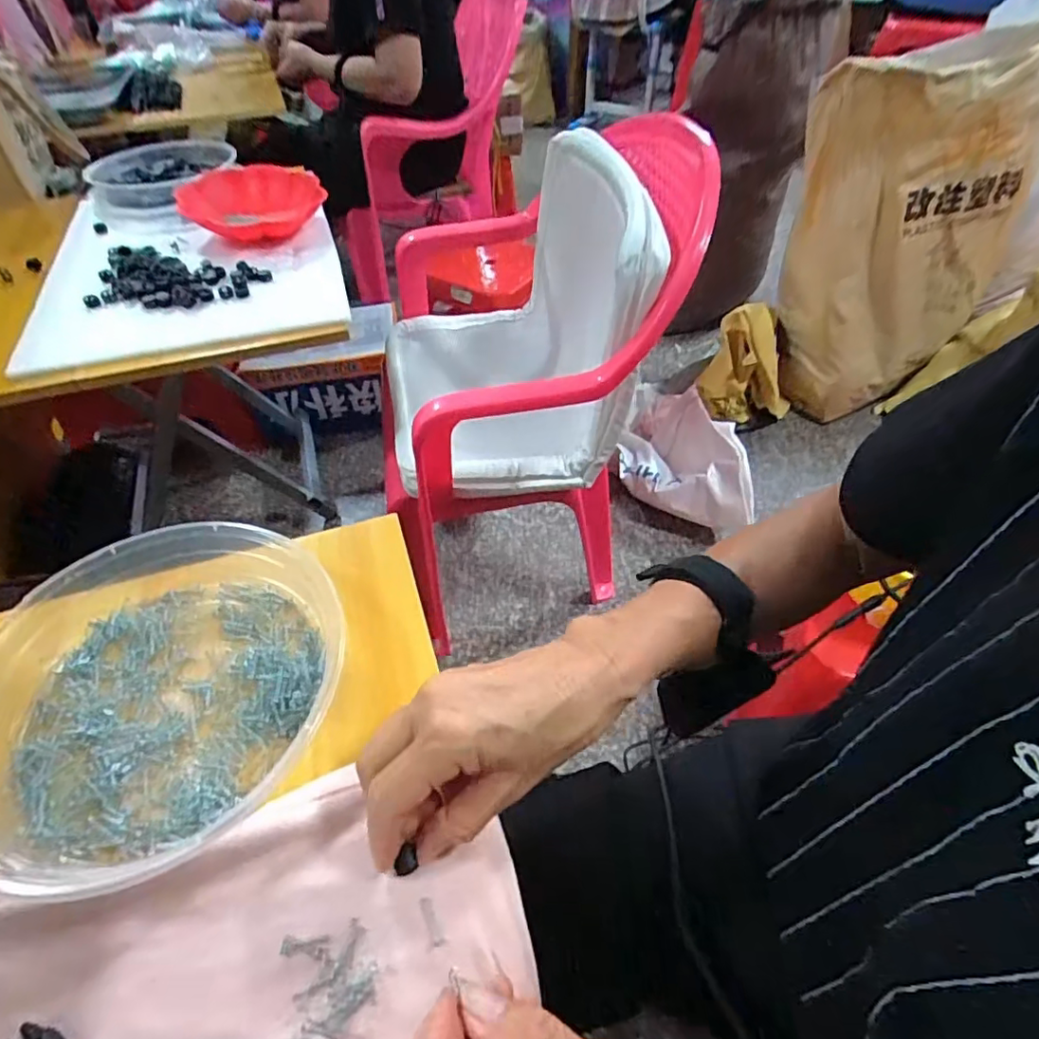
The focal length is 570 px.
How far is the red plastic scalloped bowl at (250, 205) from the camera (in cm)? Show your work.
Edge pixels: (176, 210), (327, 194)
True span ~ 22.8 cm
Apparent span = sqrt((327 - 176)**2 + (210 - 194)**2) = 152 px
Depth = focal length * true span / apparent span = 570 * 22.8 / 152 = 85.5 cm
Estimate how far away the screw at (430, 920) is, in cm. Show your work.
Edge pixels: (426, 897), (438, 948)
True span ~ 2.4 cm
Apparent span = sqrt((438 - 426)**2 + (948 - 897)**2) = 52 px
Depth = focal length * true span / apparent span = 570 * 2.4 / 52 = 26.3 cm
